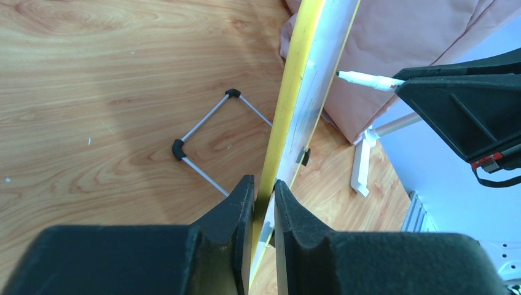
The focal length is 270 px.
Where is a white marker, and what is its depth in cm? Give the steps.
Pixel: (382, 83)
Edge pixels: (337, 74), (398, 86)
Apparent size = √((398 − 337)² + (86 − 74)²) = 62 px
Actual size ≈ 4.4 cm
Depth = focal length × actual size ÷ apparent size = 270 × 4.4 ÷ 62 = 19.2 cm
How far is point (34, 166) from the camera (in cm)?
21.1
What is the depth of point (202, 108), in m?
0.352
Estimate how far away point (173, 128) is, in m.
0.312
